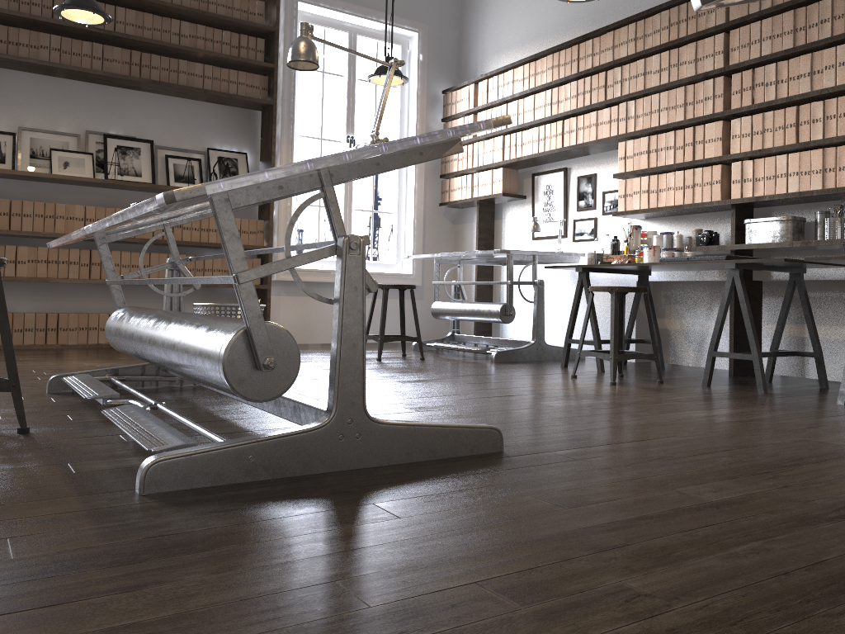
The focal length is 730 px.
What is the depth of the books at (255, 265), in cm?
622.7
